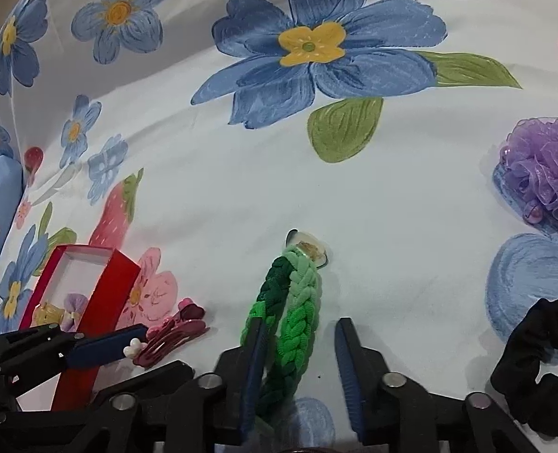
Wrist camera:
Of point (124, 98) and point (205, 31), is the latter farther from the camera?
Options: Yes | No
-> No
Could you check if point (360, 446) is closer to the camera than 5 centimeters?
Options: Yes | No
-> No
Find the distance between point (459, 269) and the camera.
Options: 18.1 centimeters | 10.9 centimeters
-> 10.9 centimeters
